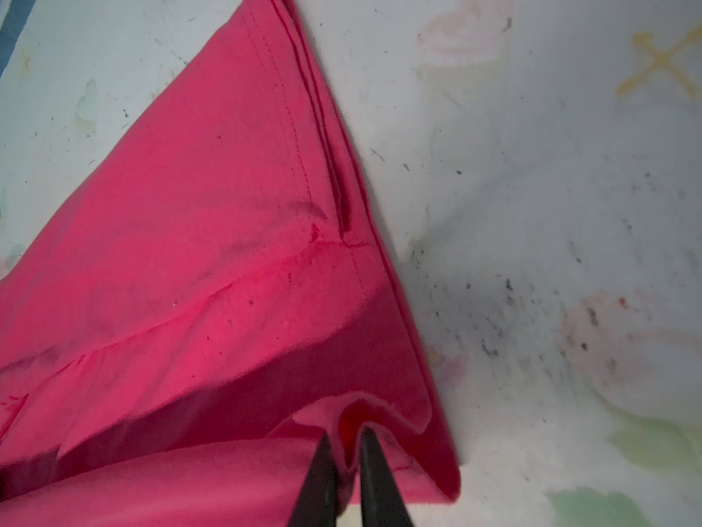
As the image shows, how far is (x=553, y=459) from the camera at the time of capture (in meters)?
0.108

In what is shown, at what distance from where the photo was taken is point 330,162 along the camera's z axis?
140 mm

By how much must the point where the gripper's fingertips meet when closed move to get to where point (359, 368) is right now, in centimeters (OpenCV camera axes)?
(0.7, -0.9, 4.2)

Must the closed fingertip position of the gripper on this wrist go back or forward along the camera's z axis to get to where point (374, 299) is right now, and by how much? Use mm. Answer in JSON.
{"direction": "forward", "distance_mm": 41}

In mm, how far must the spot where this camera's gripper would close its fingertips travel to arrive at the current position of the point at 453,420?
55

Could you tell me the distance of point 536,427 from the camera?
0.111 meters

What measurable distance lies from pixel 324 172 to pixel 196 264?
9.5cm

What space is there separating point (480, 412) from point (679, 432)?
0.192ft

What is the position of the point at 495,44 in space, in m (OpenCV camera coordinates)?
(0.057, -0.081, 0.122)

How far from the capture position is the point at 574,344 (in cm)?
10.7

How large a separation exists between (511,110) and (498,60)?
0.79 inches

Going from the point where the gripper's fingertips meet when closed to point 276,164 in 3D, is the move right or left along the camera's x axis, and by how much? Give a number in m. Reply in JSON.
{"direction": "left", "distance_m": 0.035}

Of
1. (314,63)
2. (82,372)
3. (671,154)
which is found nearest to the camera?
(671,154)

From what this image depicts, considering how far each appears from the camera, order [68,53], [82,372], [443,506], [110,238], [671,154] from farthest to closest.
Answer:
[68,53] > [82,372] > [110,238] > [443,506] > [671,154]

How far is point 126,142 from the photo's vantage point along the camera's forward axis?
198mm

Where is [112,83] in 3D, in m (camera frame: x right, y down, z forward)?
(-0.187, -0.132, 0.232)

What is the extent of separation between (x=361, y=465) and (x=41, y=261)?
12.42 inches

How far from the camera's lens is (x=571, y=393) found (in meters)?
0.107

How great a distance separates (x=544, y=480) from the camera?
109 millimetres

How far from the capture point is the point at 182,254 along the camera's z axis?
17.6 cm

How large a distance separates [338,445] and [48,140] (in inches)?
14.71

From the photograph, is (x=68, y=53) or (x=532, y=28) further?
(x=68, y=53)

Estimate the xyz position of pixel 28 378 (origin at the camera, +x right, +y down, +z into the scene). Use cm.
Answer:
(-28.1, 9.3, 24.6)

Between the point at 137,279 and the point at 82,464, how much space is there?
14.5cm

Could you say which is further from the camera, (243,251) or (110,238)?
(110,238)

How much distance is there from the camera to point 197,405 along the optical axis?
169mm

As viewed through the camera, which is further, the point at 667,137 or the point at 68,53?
the point at 68,53
